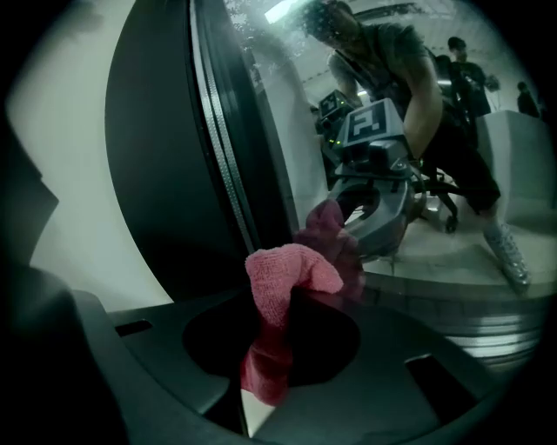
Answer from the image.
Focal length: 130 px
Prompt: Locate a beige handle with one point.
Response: I'd need a view that shows the beige handle, and this one doesn't.

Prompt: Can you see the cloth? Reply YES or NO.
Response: YES.

